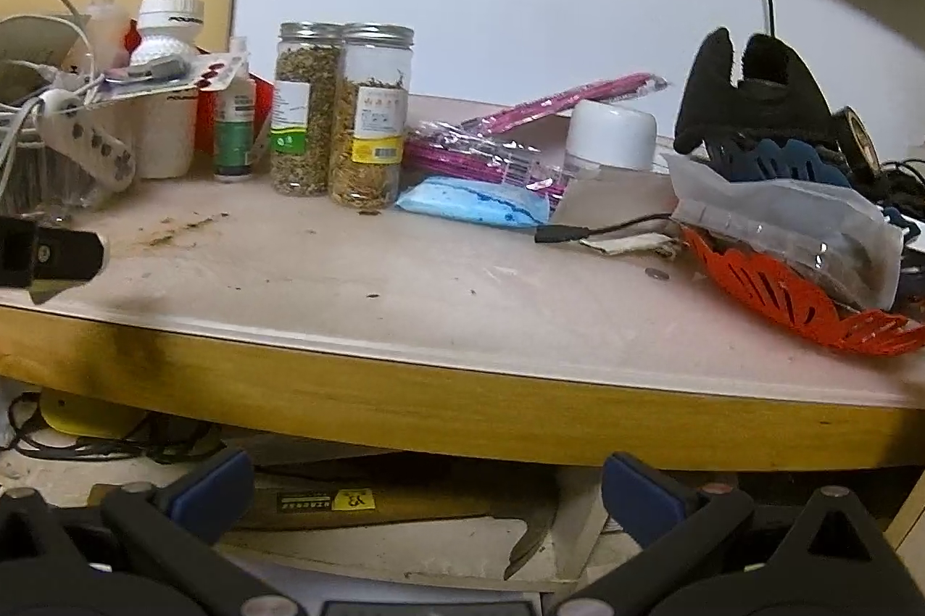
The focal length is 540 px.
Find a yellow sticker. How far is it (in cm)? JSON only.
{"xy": [383, 148], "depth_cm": 39.8}
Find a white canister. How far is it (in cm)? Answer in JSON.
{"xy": [608, 138], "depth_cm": 44.0}
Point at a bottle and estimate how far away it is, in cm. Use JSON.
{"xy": [238, 99], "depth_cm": 43.3}
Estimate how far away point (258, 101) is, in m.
0.459
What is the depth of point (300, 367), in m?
0.230
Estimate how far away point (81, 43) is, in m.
0.400
